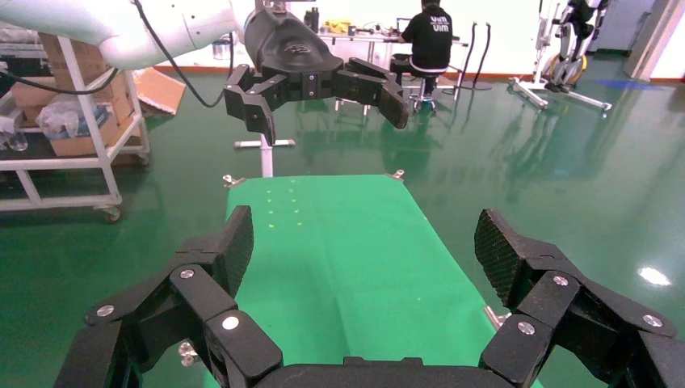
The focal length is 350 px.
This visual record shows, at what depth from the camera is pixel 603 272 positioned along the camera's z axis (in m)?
1.912

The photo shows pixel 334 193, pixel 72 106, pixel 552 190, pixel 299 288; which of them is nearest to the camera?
pixel 299 288

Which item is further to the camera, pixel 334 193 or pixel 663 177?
pixel 663 177

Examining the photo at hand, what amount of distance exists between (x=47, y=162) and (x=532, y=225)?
275.3 centimetres

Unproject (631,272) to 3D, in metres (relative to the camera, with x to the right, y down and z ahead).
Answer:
(1.573, 0.406, 1.915)

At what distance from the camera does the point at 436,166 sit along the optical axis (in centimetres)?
285.6

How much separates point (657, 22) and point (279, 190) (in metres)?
5.811

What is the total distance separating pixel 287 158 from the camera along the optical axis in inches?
116.65

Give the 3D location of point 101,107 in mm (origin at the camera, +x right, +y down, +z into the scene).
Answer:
(-1267, -473, 1817)

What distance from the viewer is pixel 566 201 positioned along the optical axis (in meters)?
2.473

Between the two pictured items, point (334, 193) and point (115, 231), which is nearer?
point (334, 193)

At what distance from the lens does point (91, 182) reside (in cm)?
219.7

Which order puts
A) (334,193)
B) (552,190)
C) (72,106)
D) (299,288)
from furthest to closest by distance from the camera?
(552,190)
(72,106)
(334,193)
(299,288)

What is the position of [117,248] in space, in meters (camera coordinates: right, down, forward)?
(-1.164, 0.259, 1.791)

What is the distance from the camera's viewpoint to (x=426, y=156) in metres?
2.998

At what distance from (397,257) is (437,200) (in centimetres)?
165.9

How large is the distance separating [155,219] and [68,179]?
2.469 feet

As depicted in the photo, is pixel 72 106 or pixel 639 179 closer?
pixel 72 106

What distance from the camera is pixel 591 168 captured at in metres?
2.851

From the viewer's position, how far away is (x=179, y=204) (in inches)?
84.12

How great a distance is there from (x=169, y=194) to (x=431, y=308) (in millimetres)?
1971

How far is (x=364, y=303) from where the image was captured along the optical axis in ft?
2.471

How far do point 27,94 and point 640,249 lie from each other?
3494mm
